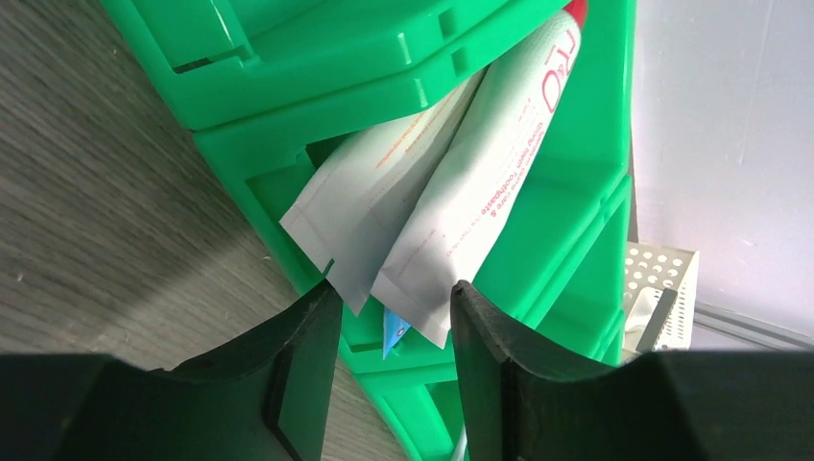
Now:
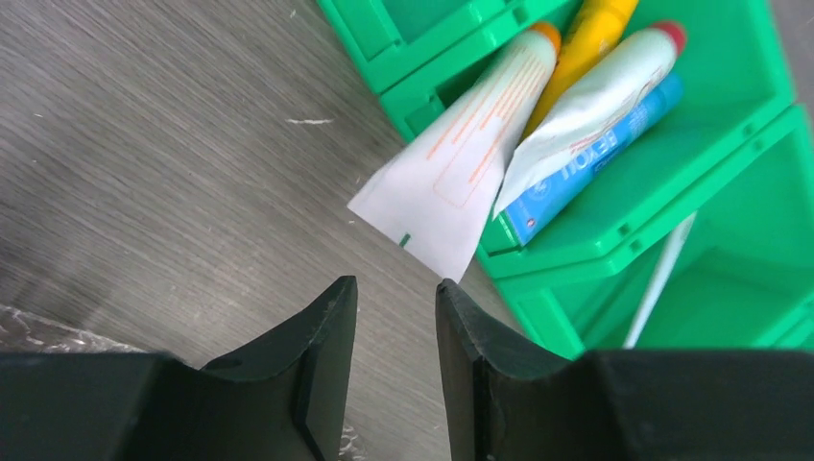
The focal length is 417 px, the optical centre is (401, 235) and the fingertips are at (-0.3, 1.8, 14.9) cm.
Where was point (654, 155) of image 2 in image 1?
[531, 211]
